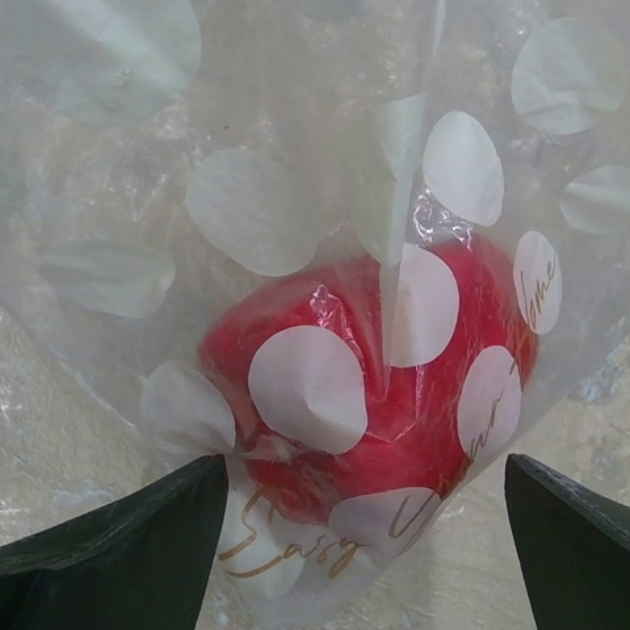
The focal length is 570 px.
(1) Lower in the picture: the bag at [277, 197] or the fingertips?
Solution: The fingertips
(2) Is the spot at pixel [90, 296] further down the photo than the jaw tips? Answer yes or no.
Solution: No
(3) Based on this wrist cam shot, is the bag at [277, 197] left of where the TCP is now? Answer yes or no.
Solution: Yes
